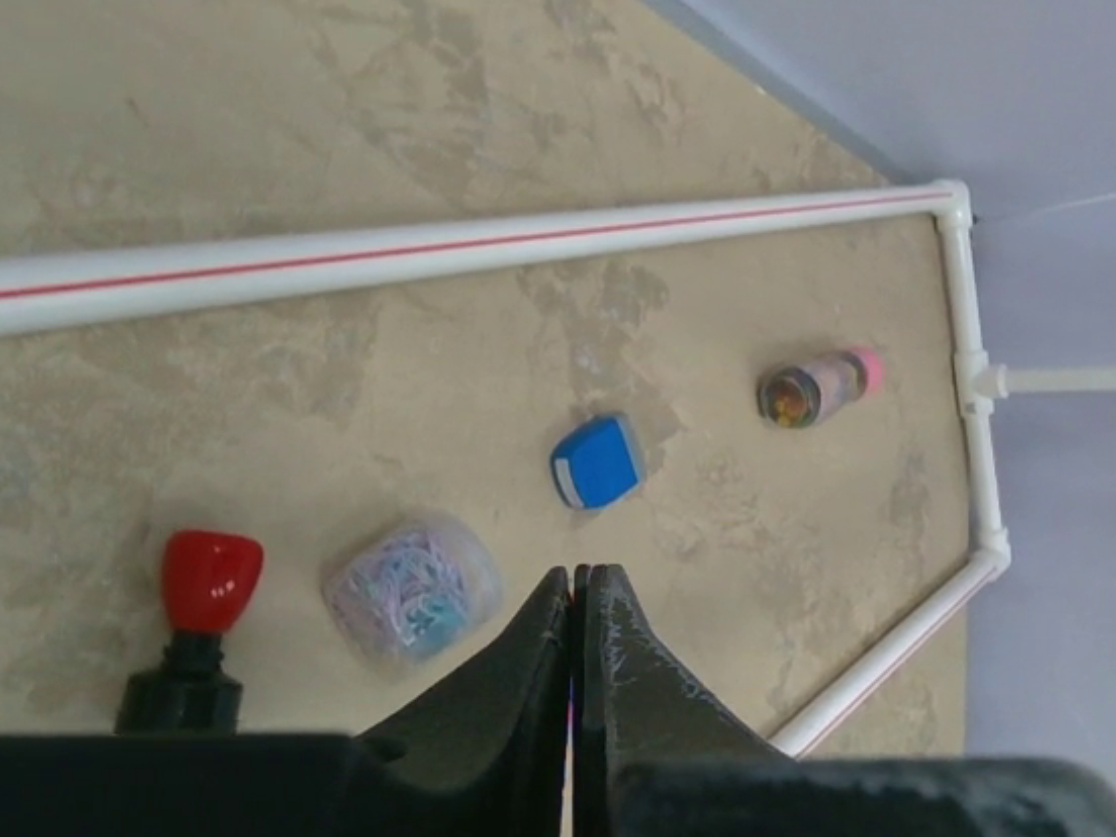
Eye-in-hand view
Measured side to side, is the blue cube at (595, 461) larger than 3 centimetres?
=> Yes
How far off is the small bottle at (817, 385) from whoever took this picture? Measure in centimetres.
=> Roughly 61.4 centimetres from the viewpoint.
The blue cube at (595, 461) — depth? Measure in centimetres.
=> 48.5 centimetres or so.
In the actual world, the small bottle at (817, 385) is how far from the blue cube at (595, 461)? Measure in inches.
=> Around 8.1 inches.
